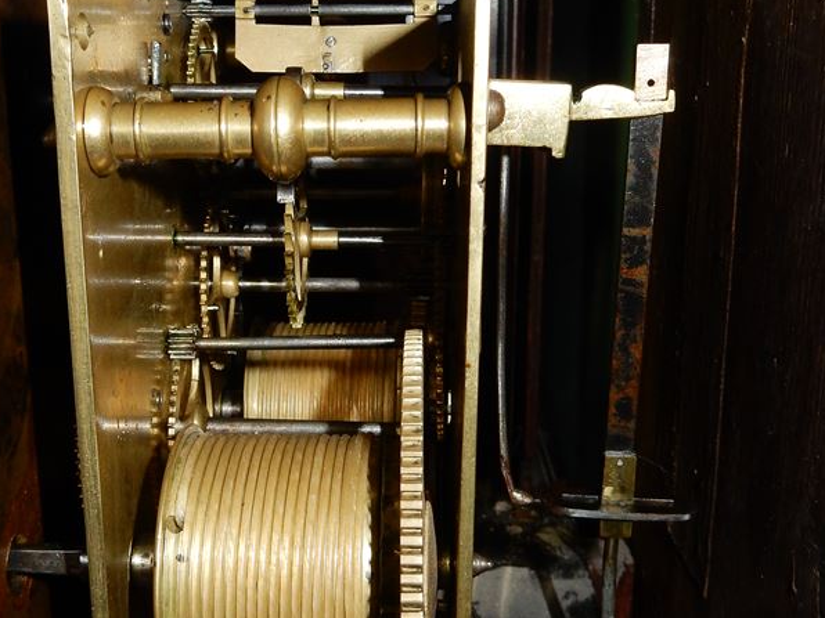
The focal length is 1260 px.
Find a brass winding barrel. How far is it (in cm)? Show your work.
Position in the image: (323, 379)
Endpoints: (245, 383), (396, 375)
Size in the image = sqrt((396 - 245)**2 + (383 - 375)**2) = 151 px
Real size ~ 3.4 cm
Distance = focal length * real size / size in the image = 1260 * 3.4 / 151 = 28.4 cm
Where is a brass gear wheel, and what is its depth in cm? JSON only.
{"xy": [414, 568], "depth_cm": 19.8}
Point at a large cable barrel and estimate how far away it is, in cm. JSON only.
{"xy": [266, 564], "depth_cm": 21.3}
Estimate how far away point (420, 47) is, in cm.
25.2
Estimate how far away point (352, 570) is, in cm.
21.2
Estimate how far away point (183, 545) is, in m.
0.214
